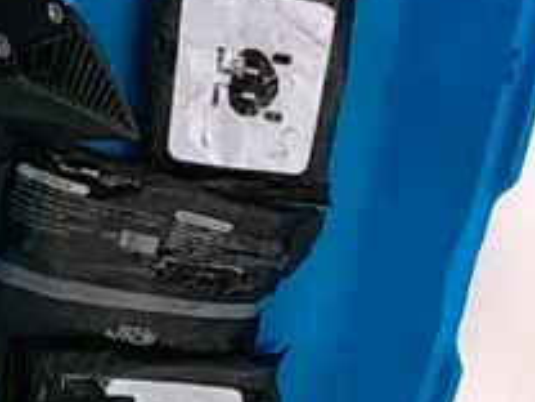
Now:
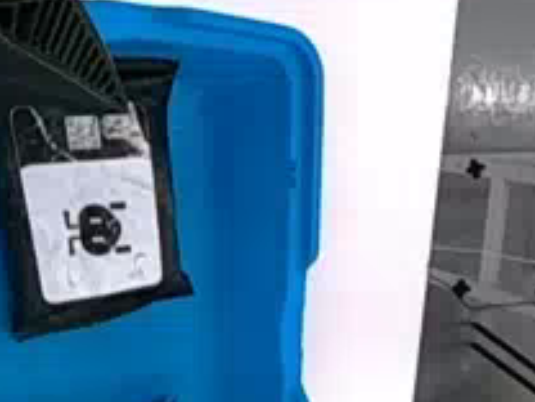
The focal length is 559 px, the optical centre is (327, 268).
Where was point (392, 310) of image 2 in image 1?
out of view
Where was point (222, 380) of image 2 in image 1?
[353, 323]
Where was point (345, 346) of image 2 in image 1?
[490, 327]
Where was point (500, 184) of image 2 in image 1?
out of view
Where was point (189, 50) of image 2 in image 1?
out of view
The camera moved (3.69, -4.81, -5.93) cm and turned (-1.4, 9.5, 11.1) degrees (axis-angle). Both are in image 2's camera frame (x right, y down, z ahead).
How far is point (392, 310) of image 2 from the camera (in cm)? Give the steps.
In image 1: out of view, so can't triangulate
Depth ≈ 47.6 cm
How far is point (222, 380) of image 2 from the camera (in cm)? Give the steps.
In image 1: (353, 323)
Lens distortion: small
With the camera's turn undone = (353, 323) rotated by (1.4, -9.5, -11.1) degrees = (269, 312)
Parallax in y = 312 - 380 = -68 px
Pixels from centre = 312 - 268 = 44 px
Depth = (focal length · move down - pixels from centre · move ahead) / parallax = (559 · (-4.81) - 44 · (-5.93)) / (-68) = (-2688.79 - (-260.92)) / (-68) = -2427.87 / (-68) = 35.7 cm
